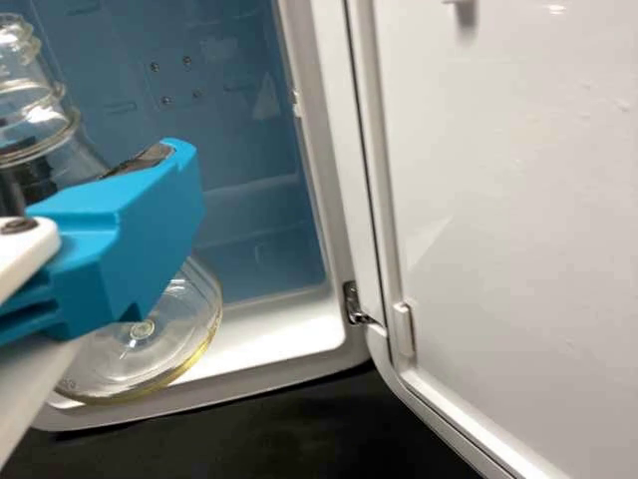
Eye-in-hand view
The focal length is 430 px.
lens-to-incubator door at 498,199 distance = 157 mm
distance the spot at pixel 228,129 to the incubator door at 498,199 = 324 mm
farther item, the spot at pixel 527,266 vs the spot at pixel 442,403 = The spot at pixel 442,403
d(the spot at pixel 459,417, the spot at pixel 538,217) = 129 mm
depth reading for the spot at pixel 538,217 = 145 mm
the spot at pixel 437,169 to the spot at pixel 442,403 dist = 133 mm
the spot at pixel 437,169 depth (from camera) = 178 mm
